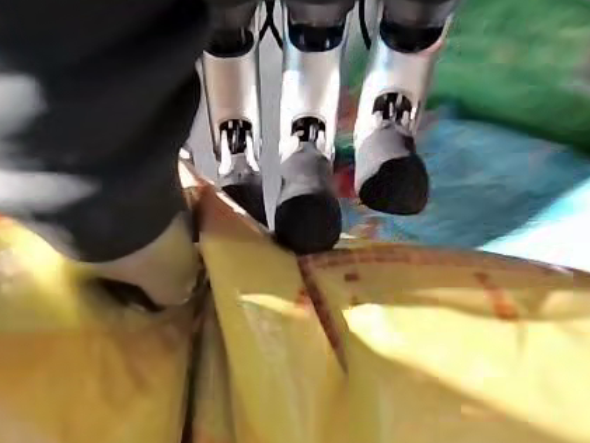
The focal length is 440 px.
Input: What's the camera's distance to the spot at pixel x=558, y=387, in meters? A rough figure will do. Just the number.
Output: 0.09
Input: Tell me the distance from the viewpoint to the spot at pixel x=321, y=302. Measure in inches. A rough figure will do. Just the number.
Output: 4
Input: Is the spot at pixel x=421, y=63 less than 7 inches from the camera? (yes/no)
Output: Yes.
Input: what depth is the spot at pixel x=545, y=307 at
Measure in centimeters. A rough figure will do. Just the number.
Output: 10
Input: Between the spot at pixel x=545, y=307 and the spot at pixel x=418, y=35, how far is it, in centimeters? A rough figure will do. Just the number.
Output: 8
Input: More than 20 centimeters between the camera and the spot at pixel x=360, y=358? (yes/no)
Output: No.
